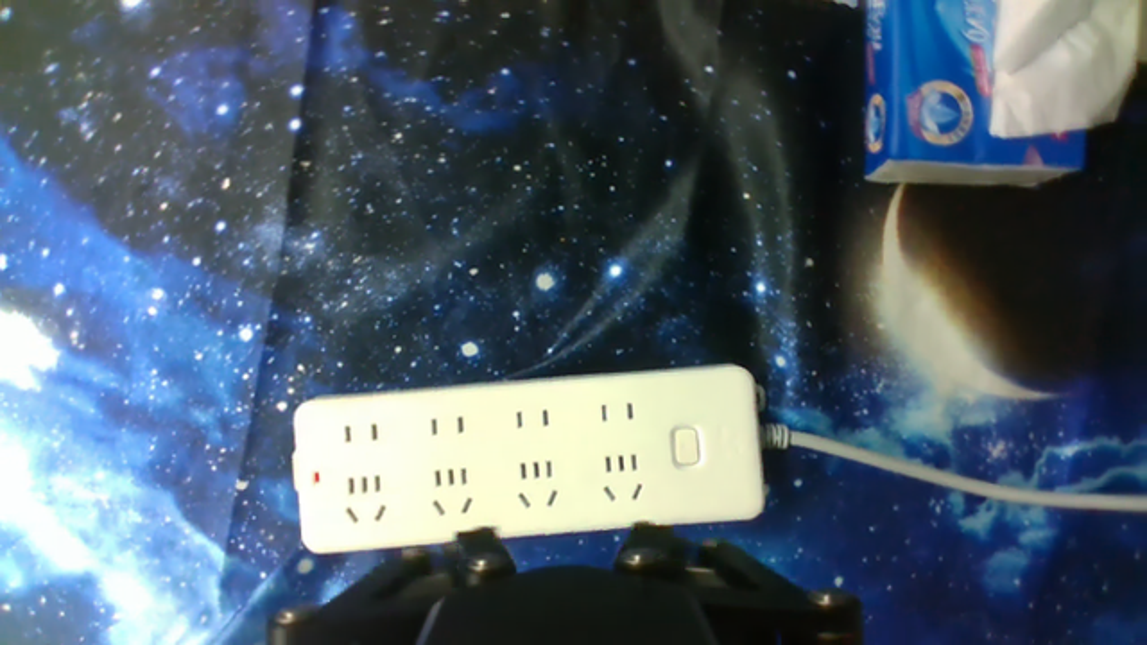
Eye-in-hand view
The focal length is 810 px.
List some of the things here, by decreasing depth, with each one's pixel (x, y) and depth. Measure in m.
white power strip: [676, 447]; 0.399 m
blue tissue pack: [929, 63]; 0.390 m

